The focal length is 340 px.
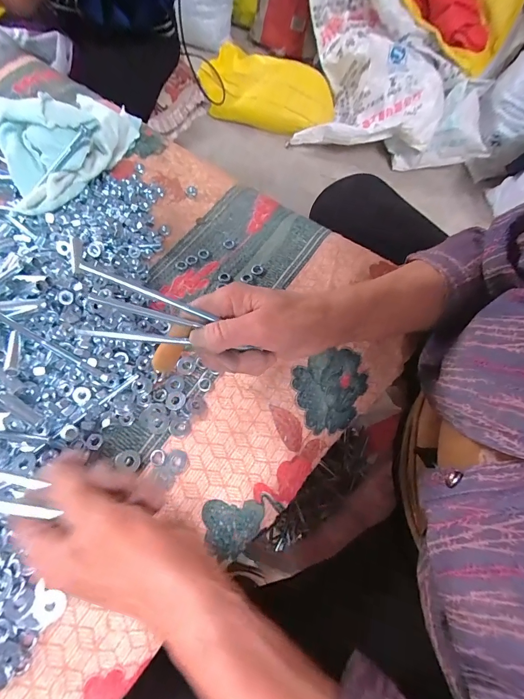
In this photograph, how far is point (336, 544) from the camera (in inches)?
18.19

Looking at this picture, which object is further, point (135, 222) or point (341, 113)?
point (341, 113)

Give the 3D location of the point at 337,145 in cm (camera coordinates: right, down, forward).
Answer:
(27.9, -77.1, 128.9)

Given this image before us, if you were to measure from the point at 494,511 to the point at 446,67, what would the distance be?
1818 mm

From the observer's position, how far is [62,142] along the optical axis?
0.346 meters

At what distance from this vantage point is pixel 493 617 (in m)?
0.223

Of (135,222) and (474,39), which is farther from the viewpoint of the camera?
(474,39)

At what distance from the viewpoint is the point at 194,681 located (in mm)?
185

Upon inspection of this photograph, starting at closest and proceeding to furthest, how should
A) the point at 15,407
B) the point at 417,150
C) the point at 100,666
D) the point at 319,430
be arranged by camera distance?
the point at 100,666 → the point at 15,407 → the point at 319,430 → the point at 417,150

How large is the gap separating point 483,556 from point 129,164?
536 mm

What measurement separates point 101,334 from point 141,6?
2.394 feet

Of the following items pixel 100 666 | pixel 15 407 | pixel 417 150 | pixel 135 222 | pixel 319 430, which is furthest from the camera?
pixel 417 150

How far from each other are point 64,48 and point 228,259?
666 mm

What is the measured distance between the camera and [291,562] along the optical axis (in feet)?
1.485

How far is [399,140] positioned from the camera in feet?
4.325

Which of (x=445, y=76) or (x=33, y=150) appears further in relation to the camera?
(x=445, y=76)

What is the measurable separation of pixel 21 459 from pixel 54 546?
128 millimetres

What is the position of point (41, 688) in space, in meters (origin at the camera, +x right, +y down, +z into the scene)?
(-0.147, 0.224, 0.228)

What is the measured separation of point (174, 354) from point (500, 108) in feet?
5.672

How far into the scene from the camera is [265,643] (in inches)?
8.29

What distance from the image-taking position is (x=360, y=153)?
4.332 feet

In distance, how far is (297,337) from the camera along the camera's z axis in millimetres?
264

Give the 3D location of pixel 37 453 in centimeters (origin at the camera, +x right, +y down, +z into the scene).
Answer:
(-18.8, 8.6, 27.8)
